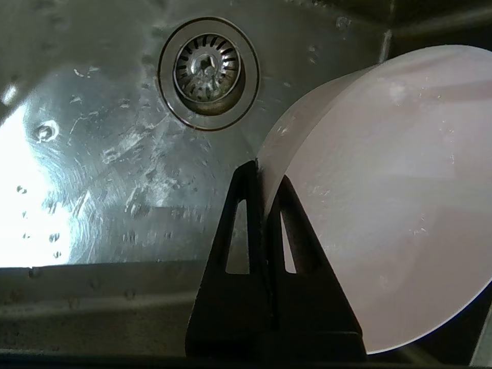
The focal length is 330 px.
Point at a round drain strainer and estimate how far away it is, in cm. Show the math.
Location: (207, 65)
Edges: (158, 74), (258, 74)
Size in pixels = 258 - 158 = 100 px
Actual size: about 11.6 cm
Distance = focal length * actual size / size in pixels = 330 * 11.6 / 100 = 38.3 cm
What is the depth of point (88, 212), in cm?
35.7
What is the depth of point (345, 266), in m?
0.173
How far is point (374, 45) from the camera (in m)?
0.433
